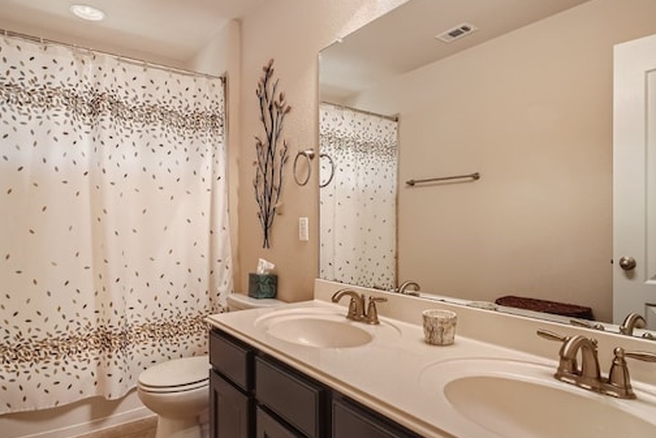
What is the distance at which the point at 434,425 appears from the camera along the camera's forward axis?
72 centimetres

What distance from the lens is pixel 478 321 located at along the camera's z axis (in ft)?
4.06

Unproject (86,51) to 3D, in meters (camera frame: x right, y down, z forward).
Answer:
(-1.39, -0.96, 2.20)

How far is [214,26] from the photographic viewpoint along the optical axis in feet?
9.00

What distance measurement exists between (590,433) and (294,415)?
28.0 inches

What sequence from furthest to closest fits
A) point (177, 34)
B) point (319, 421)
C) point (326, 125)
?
1. point (177, 34)
2. point (326, 125)
3. point (319, 421)

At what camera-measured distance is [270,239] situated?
7.67 feet

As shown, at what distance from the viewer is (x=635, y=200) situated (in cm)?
96

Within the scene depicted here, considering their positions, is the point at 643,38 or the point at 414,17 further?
the point at 414,17

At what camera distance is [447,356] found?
1102mm

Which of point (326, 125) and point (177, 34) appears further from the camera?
point (177, 34)

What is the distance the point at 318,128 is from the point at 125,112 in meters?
1.24

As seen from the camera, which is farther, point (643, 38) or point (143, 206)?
point (143, 206)

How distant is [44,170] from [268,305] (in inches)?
56.1

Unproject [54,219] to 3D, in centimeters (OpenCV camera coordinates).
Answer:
(-151, 0, 210)

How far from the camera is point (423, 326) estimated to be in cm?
126

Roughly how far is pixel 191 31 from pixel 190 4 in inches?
15.9

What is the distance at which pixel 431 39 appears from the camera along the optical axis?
1454 millimetres

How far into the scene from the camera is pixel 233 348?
4.69ft

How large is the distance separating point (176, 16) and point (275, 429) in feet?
8.46

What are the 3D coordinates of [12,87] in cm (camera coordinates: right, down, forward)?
(-165, -68, 199)

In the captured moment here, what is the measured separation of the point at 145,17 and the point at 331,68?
1.56m

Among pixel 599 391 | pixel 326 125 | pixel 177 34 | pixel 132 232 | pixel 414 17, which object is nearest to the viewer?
pixel 599 391
